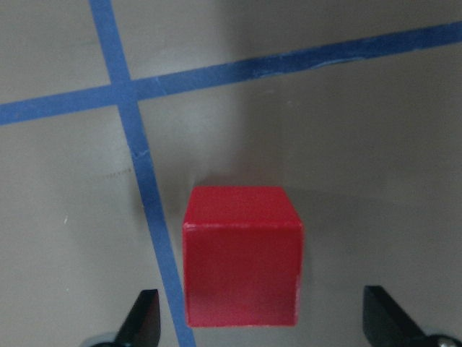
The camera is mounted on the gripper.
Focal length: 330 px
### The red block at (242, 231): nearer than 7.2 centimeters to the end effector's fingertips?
yes

